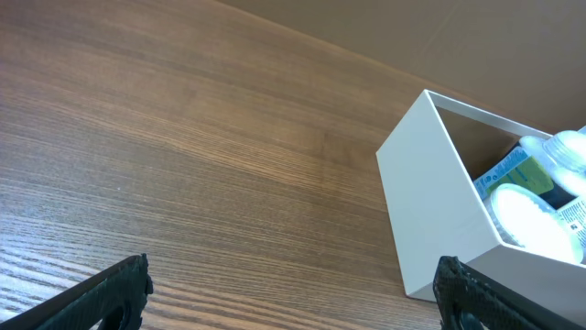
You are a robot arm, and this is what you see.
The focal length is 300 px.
what is distance of the packet near [513, 170] to the camera
(Unit: centimeters) Number only.
33.0
How much left-right adjustment before the fingers are lined up with the packet near [513, 170], in centimeters? Number only. Positive means right.
24.7
